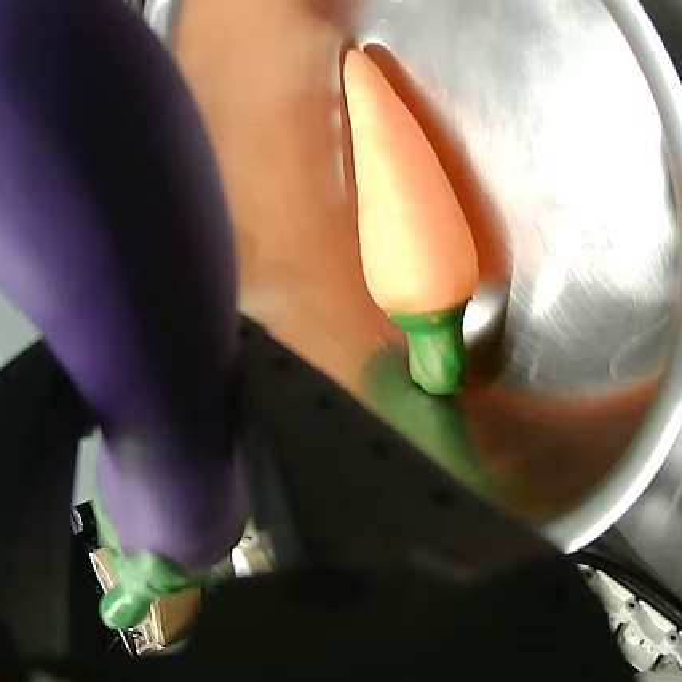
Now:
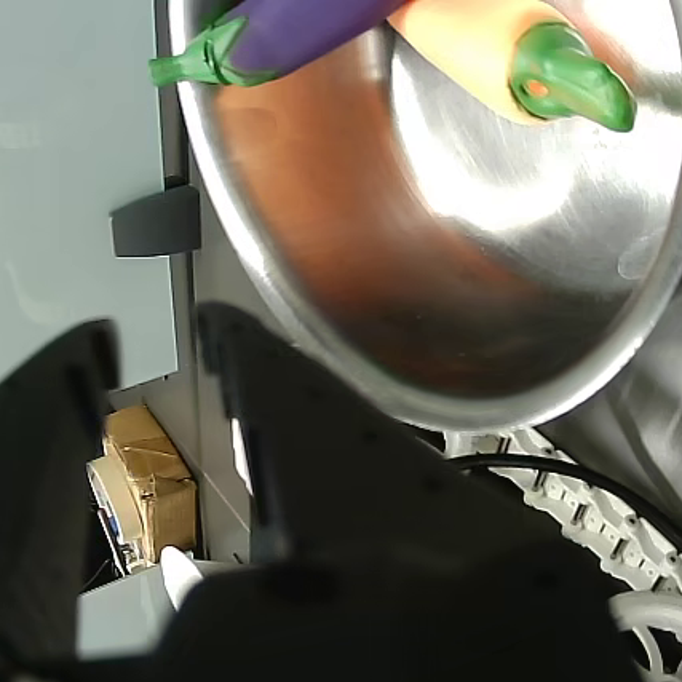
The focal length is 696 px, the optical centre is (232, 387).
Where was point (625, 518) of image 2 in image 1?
[624, 602]
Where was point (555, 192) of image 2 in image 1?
[542, 295]
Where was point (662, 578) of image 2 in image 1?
[662, 657]
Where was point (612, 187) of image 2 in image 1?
[602, 289]
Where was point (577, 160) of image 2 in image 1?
[565, 262]
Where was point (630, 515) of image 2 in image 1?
[629, 599]
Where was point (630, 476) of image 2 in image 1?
[628, 561]
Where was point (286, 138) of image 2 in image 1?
[267, 256]
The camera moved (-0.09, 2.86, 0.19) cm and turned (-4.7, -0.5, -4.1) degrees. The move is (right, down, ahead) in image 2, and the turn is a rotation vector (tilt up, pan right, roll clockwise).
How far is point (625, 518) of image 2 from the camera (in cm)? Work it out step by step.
In image 1: (624, 602)
Lens distortion: too large to triangulate
Estimated depth ~ 23.9 cm
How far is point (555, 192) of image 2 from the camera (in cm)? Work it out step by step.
In image 1: (542, 295)
Lens distortion: too large to triangulate
Estimated depth ~ 22.8 cm
